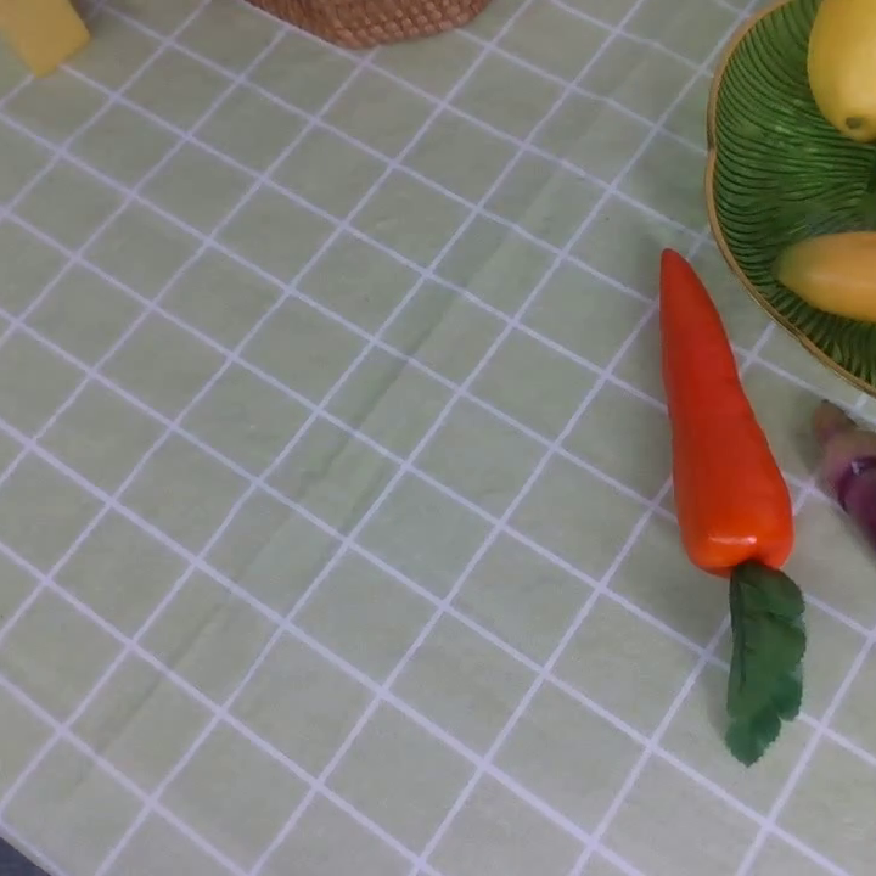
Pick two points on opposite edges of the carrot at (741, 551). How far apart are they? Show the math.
Physical size ≈ 19.6 cm
Opposite edges: (686, 262), (777, 736)
Size in pixels = √((777 - 686)² + (736 - 262)²) = 483 px
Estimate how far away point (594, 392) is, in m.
0.465
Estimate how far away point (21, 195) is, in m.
0.528
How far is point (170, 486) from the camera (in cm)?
46.2
